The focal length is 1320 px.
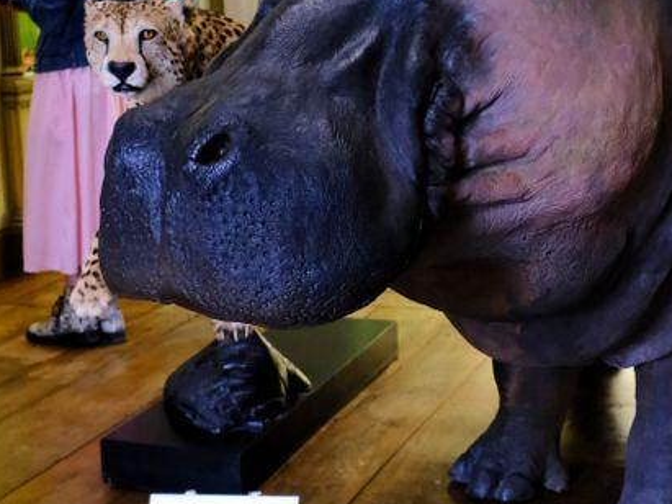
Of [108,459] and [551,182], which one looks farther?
[108,459]

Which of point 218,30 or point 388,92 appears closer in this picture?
point 388,92

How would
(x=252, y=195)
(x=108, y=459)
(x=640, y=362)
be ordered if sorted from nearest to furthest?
(x=252, y=195)
(x=640, y=362)
(x=108, y=459)

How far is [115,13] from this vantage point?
320cm

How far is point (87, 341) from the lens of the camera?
3.69m

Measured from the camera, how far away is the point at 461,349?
11.3 ft

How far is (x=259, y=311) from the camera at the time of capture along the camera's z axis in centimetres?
136

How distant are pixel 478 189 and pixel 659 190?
1.04 feet

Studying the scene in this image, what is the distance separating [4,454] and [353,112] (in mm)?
1726

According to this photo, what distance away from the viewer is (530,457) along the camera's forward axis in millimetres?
2459

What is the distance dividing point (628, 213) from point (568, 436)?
1.26m

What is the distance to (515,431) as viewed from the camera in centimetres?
246

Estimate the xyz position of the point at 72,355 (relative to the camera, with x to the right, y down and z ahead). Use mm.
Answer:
(-706, 279, 3599)

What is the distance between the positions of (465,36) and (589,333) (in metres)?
0.57

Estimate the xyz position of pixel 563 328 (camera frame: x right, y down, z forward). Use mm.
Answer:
(319, 107, 1830)

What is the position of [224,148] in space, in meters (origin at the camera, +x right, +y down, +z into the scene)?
(-0.11, -0.10, 1.33)

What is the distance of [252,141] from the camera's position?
1329 mm

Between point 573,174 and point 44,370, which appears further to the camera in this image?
point 44,370

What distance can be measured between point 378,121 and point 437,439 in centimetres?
149

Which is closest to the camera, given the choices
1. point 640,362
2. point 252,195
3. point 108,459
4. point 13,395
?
point 252,195

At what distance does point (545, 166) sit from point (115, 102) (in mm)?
2423

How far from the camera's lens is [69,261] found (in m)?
3.81

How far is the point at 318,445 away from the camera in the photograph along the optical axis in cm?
277
